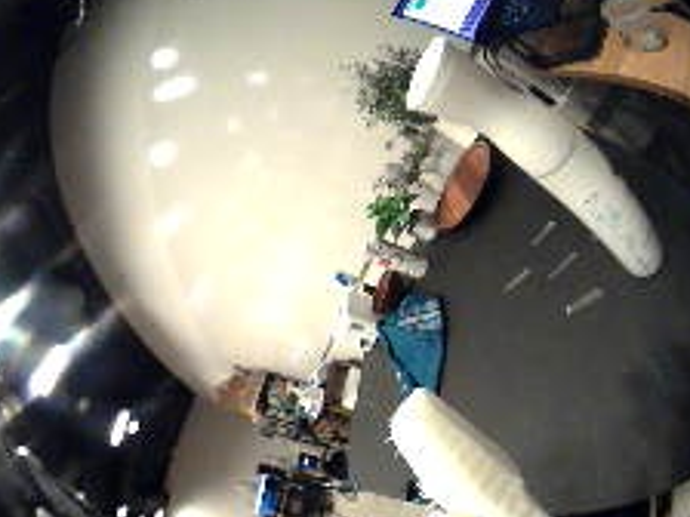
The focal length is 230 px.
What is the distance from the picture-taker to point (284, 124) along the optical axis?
924 mm

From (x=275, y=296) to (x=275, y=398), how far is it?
2.531 ft

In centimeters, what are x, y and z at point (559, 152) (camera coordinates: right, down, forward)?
(13.0, -7.4, 10.5)

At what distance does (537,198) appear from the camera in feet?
1.025

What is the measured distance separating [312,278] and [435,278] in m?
0.887

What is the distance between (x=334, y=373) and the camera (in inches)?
63.81

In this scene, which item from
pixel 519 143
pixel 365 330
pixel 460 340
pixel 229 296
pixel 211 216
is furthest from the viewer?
pixel 229 296

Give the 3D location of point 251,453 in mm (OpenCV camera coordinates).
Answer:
(-2022, 3773, 3523)

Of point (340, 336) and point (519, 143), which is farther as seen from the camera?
point (340, 336)

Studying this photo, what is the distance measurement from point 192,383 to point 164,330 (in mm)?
1890

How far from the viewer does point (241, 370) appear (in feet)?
8.067

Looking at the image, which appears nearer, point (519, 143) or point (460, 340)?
point (519, 143)

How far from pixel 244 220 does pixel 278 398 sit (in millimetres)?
1262

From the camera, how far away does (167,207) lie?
52.02 inches

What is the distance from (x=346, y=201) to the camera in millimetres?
1066

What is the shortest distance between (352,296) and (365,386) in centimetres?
40.0

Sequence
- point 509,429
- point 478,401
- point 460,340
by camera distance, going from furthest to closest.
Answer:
point 460,340, point 478,401, point 509,429

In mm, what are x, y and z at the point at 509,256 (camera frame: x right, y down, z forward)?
(281, -11, 345)

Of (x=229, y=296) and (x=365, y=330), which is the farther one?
(x=229, y=296)

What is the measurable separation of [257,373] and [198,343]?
0.788m

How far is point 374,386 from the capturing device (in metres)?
0.775

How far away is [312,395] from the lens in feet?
4.883

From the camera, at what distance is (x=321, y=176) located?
1.025 metres
